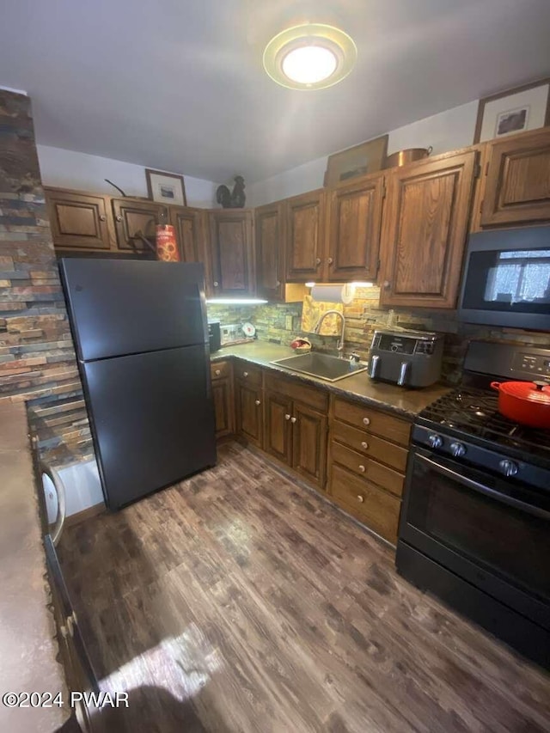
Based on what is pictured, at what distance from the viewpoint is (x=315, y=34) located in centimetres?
102

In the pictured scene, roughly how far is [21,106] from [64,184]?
0.69m

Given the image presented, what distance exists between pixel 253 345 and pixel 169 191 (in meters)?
1.55

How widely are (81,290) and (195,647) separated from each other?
6.09ft

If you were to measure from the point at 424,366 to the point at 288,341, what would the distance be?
1478mm

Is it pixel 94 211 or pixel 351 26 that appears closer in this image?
pixel 351 26

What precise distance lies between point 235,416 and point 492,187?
7.74 ft

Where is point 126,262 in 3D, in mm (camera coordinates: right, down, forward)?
(-893, -626, 1813)

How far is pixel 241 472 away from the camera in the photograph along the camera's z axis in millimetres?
2498

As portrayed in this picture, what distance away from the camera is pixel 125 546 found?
182cm

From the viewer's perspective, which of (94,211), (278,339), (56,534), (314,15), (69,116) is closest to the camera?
(314,15)

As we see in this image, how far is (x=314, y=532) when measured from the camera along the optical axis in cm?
192

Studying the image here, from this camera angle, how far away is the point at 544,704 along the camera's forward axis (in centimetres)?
114

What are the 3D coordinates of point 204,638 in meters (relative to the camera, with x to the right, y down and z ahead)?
(-0.32, 1.22, 1.35)

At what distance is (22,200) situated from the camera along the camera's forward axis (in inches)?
62.5

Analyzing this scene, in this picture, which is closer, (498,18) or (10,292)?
(498,18)

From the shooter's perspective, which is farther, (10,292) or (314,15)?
(10,292)

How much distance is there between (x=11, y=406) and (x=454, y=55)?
107 inches

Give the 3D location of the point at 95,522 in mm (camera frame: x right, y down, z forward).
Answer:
(-1197, 1045, 2012)

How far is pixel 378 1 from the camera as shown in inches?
40.6

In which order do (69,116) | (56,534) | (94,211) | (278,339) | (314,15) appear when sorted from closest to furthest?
(314,15) → (56,534) → (69,116) → (94,211) → (278,339)

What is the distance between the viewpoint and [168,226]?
2229mm

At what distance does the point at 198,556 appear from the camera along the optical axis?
5.75ft
